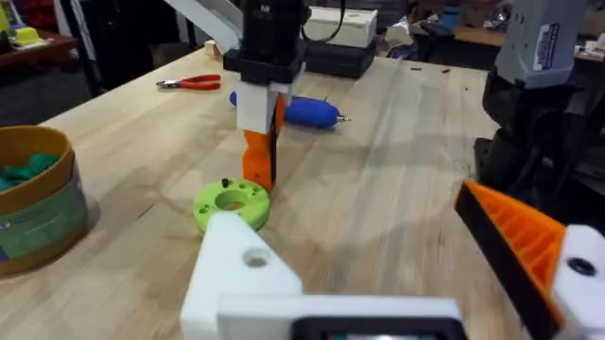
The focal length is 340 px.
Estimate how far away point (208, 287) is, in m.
0.121
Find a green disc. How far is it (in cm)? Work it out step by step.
Pixel: (233, 195)
Edges: (193, 206), (269, 203)
Size in pixels = √((269 - 193)² + (206 - 203)²) = 76 px
Physical size ≈ 8.7 cm
Depth = focal length × physical size / size in pixels = 340 × 8.7 / 76 = 38.9 cm
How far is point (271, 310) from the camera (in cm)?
10.1
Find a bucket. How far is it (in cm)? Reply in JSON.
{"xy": [43, 204], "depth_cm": 31.4}
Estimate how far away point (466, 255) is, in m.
0.371
